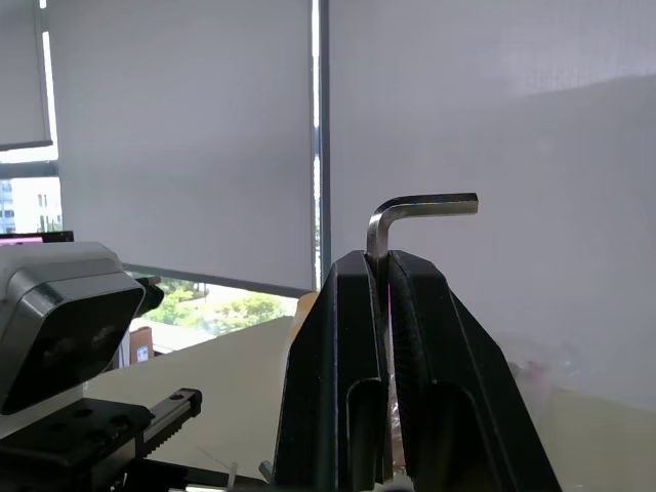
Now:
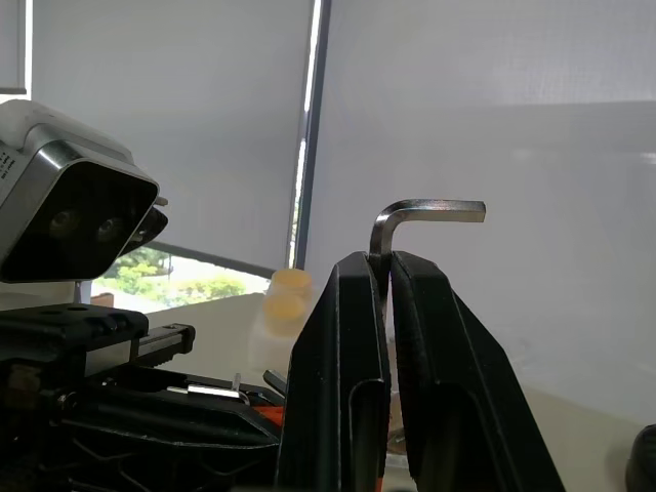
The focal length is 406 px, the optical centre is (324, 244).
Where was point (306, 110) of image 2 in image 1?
[316, 126]
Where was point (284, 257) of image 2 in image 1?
[310, 275]
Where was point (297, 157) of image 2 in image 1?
[312, 175]
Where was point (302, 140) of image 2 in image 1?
[316, 158]
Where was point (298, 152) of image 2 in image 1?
[313, 170]
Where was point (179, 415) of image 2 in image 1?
out of view
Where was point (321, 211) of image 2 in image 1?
[341, 225]
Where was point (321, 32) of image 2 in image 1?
[321, 47]
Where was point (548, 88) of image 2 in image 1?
[561, 73]
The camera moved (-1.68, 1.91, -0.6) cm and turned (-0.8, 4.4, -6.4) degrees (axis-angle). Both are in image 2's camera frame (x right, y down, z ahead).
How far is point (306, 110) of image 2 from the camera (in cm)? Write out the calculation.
Match in image 1: (316, 126)
Lens distortion: small
Without the rotation = (316, 126) rotated by (0.8, -4.4, 6.4) degrees = (298, 118)
Parallax in x = 298 − 306 = -8 px, too small to triangulate
Depth ≈ 87.6 cm
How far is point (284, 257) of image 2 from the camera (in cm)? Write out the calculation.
Match in image 1: (310, 275)
Lens distortion: small
Without the rotation = (310, 275) rotated by (0.8, -4.4, 6.4) degrees = (276, 266)
Parallax in y = 266 − 257 = 9 px, too small to triangulate
Depth ≈ 94.1 cm
